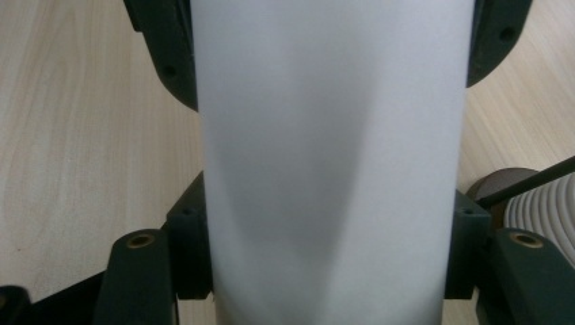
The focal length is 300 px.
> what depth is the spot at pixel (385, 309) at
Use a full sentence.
The spot at pixel (385, 309) has a depth from the camera of 51 millimeters.
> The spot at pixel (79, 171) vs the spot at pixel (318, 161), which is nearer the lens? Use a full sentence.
Of the spot at pixel (79, 171) and the spot at pixel (318, 161), the one in front from the camera's view is the spot at pixel (318, 161).
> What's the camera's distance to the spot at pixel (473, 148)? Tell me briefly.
The spot at pixel (473, 148) sits 222 millimeters from the camera.
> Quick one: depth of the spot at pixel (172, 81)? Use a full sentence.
The camera is separated from the spot at pixel (172, 81) by 63 millimeters.
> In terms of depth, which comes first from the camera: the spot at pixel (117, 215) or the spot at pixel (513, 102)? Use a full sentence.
For the spot at pixel (117, 215) versus the spot at pixel (513, 102), closer to the camera is the spot at pixel (117, 215).
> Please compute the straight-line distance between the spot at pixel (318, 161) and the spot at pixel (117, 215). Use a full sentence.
A straight line from the spot at pixel (318, 161) to the spot at pixel (117, 215) would be 157 millimeters long.
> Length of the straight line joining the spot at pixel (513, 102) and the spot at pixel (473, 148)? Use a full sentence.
The estimated distance from the spot at pixel (473, 148) to the spot at pixel (513, 102) is 72 millimeters.
